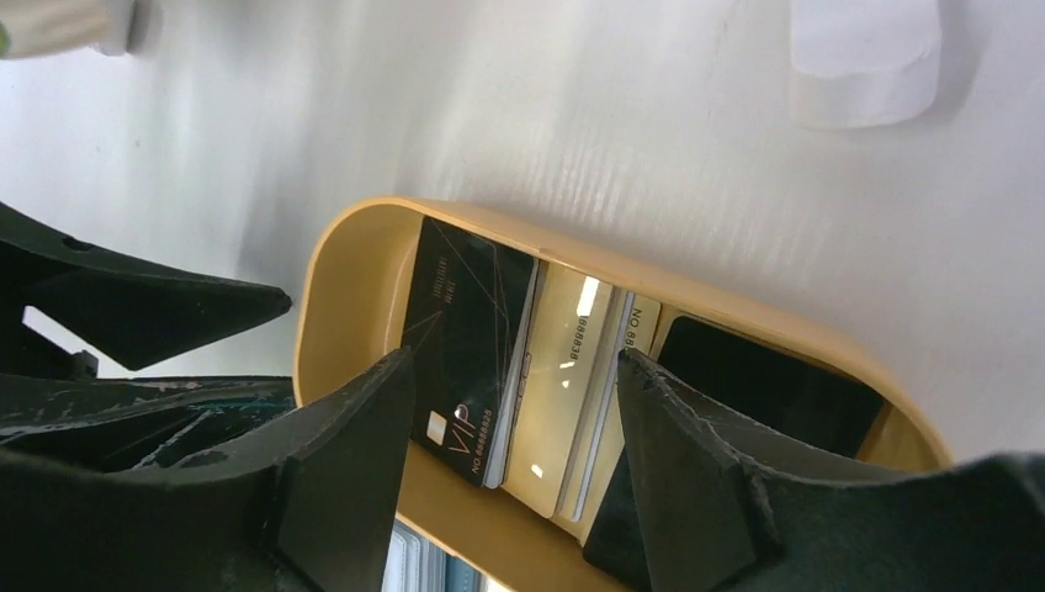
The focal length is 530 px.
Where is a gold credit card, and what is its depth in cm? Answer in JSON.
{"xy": [567, 326], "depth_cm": 16.6}
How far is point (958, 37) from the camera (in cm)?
12.8
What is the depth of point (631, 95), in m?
0.166
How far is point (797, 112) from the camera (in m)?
0.130
